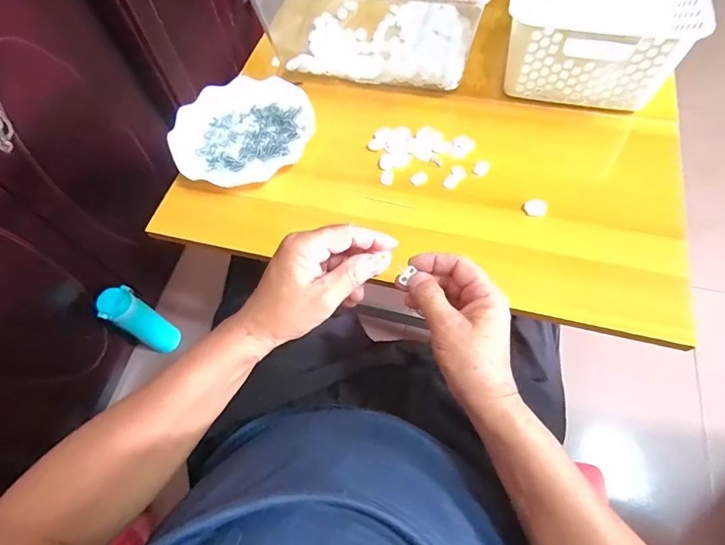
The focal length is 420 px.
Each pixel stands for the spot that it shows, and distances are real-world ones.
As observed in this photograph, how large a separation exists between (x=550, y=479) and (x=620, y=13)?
1.527 ft

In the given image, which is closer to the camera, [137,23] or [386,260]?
[386,260]

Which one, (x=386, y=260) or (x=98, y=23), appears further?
(x=98, y=23)

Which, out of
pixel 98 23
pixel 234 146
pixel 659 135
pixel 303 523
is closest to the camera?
pixel 303 523

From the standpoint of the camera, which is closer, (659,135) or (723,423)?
(659,135)

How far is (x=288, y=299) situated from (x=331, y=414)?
129 mm

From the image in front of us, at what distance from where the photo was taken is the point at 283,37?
632 mm

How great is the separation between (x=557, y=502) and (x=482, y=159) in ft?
1.220

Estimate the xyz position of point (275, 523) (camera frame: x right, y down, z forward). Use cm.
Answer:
(-5.3, 15.4, 26.0)

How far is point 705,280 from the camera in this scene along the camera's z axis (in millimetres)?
1047

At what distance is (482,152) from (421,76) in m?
0.138

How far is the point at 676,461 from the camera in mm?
867

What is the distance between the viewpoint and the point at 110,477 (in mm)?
310

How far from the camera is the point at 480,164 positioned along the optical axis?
0.514 m

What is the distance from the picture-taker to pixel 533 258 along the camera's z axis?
0.457 meters

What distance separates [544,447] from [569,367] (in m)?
0.994

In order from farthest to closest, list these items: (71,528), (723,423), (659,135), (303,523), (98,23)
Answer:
1. (723,423)
2. (98,23)
3. (659,135)
4. (71,528)
5. (303,523)

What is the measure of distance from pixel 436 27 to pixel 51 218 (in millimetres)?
681

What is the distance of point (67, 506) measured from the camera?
29.4cm

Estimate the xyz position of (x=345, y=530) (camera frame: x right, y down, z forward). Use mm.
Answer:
(-10, 159, 261)

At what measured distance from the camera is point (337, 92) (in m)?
0.580

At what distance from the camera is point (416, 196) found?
508 millimetres

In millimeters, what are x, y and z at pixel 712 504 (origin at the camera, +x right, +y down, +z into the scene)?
(642, 426, 775)
